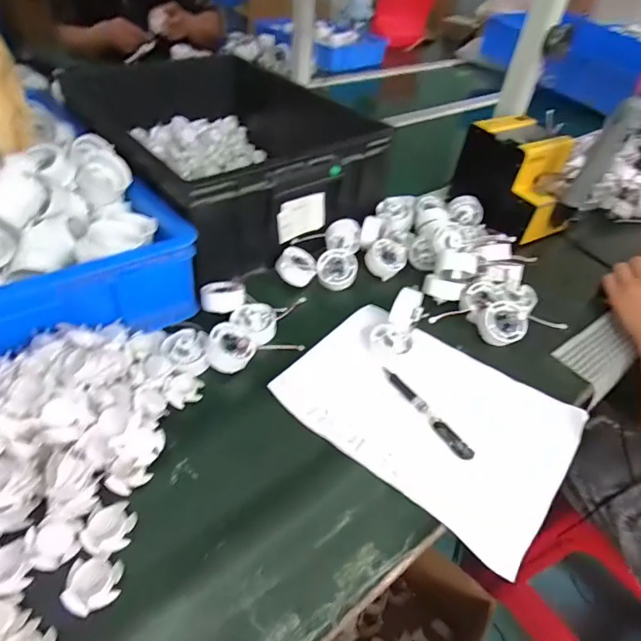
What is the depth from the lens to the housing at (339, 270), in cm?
65.0
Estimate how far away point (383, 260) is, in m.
0.659
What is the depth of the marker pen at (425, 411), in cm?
48.8
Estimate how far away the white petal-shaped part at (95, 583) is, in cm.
34.6
